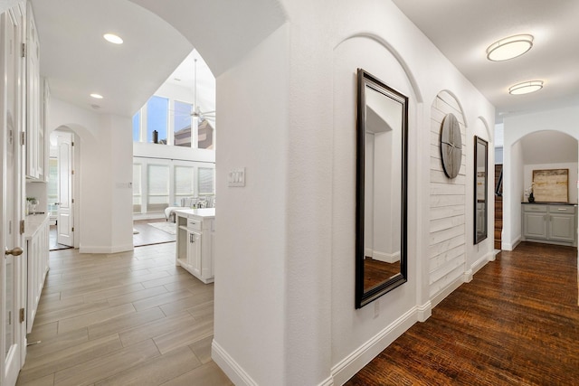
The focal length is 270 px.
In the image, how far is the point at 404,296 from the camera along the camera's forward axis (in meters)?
2.42

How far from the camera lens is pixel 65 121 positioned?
4.57m

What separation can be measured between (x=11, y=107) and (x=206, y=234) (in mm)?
2165

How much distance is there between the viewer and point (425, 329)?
2.43 m

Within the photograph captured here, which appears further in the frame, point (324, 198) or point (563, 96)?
point (563, 96)

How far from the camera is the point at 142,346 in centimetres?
213

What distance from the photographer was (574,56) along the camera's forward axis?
9.86ft

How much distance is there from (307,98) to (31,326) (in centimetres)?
296

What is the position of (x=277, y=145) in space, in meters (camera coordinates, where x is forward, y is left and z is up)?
(1.43, 0.06, 0.25)

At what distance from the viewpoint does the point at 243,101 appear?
1710 millimetres

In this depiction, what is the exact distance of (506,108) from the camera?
16.1 ft

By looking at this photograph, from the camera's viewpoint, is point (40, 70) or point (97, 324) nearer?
point (97, 324)

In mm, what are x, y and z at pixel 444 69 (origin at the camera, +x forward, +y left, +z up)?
(3000, -1715, 1370)

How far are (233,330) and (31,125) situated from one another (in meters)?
2.45

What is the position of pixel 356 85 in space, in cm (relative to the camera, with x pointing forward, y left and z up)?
(185, -46, 74)

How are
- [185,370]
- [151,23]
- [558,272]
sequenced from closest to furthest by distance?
1. [185,370]
2. [151,23]
3. [558,272]

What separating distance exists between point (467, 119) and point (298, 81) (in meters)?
3.24

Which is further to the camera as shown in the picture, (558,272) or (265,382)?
(558,272)

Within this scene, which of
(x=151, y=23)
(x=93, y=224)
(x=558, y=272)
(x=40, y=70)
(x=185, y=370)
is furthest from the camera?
(x=93, y=224)

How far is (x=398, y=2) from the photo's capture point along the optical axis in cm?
216

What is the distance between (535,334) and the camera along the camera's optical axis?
2365 millimetres

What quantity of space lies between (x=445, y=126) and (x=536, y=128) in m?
3.79

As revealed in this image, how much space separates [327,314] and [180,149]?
1090 cm
